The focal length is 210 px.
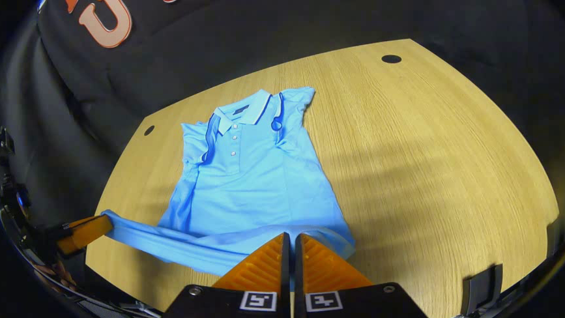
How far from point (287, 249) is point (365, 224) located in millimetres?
141

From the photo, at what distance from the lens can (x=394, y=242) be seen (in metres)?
0.20

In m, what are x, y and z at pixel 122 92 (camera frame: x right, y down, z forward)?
(-0.656, -0.288, 0.620)

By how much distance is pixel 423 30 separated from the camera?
395mm

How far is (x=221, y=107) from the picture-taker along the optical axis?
0.51 metres

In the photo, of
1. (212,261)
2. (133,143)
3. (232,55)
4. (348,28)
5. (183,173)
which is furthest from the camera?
(133,143)

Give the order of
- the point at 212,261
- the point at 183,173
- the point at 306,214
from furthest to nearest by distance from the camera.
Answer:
the point at 183,173
the point at 306,214
the point at 212,261

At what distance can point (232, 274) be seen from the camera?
9.3cm

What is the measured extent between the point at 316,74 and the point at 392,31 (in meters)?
0.29

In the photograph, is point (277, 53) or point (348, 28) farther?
point (277, 53)

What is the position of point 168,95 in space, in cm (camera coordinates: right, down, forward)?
(-43.0, -26.1, 66.5)

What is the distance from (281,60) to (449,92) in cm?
46.8

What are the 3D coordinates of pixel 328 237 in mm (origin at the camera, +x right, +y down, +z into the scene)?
(38, 76, 162)

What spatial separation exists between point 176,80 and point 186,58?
4.41 inches

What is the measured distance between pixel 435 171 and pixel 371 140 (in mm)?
112

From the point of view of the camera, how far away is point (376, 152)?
11.03 inches

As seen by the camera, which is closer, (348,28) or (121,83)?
(348,28)

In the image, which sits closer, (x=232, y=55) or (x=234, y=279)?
(x=234, y=279)

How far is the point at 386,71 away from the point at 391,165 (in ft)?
0.93

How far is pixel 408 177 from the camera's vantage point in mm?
237

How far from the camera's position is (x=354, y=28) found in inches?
17.49

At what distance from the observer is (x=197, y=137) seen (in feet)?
1.41

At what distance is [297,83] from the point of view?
0.48 m
